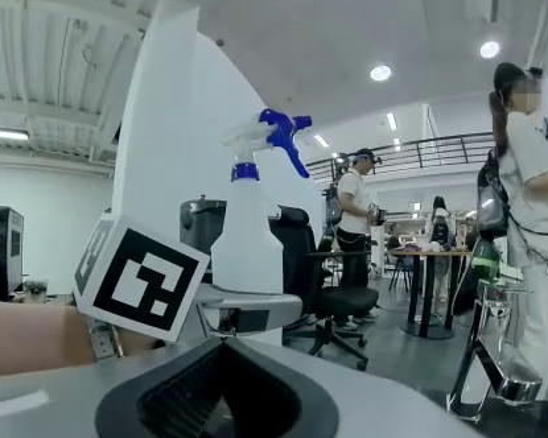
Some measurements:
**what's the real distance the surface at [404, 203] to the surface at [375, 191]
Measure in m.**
Estimated: 0.79 metres.

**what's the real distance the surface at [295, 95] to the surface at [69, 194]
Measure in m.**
Estimated: 6.24 metres.

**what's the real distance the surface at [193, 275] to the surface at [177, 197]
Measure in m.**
Estimated: 0.69 metres.

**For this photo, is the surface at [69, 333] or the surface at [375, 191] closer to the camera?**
The surface at [69, 333] is the nearer one.

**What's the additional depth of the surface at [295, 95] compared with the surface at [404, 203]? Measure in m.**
By about 0.80 metres.

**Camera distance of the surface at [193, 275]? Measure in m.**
0.12 metres.

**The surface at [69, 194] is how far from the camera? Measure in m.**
2.51 metres, roughly.

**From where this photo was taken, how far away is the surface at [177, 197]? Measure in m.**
About 0.72 metres.

